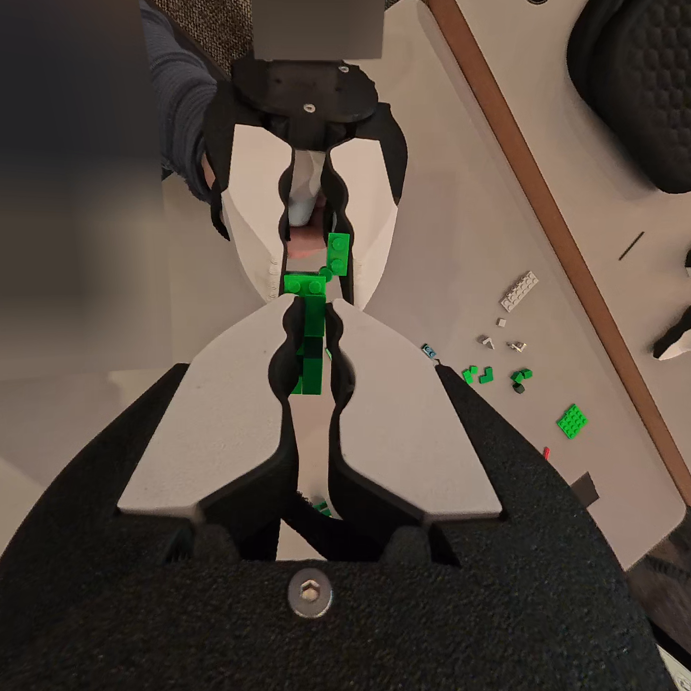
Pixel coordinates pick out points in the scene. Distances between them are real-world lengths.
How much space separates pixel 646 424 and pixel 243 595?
2.064 feet

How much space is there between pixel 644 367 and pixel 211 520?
0.549 metres

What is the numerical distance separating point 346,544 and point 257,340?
0.375m

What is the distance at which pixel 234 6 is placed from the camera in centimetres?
84.2

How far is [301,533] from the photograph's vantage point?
422mm

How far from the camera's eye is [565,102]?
370 millimetres

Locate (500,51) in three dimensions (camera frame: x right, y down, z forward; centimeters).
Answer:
(13.4, -26.0, 34.1)

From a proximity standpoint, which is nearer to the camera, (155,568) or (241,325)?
(155,568)

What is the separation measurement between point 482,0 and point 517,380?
36.7 centimetres

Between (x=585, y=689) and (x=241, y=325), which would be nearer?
(x=585, y=689)

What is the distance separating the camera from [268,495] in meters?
0.070

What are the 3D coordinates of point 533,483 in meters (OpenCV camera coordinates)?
(0.033, 0.025, 0.072)

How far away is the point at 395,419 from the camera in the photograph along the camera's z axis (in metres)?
0.082

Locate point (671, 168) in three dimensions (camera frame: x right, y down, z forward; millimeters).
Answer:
(300, -166, 378)

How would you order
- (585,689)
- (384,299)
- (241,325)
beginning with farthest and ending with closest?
(384,299) → (241,325) → (585,689)

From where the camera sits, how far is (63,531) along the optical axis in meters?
0.057

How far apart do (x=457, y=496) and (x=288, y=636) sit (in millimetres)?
35

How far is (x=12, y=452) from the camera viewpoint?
322mm

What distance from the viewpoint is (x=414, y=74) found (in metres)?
0.352

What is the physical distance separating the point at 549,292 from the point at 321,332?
39.2 centimetres

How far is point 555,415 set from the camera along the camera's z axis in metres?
0.492

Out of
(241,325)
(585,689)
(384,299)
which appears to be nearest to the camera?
(585,689)
